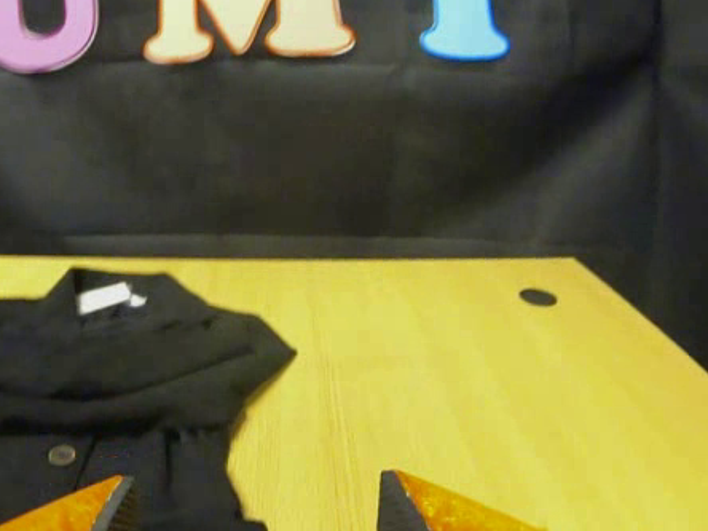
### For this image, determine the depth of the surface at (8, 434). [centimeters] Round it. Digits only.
31

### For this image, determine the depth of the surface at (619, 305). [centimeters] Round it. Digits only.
68

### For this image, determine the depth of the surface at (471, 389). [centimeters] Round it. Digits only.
47

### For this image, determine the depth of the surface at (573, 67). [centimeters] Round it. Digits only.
91

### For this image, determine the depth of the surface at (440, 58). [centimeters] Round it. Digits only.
88

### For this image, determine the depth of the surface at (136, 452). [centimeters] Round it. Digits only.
33

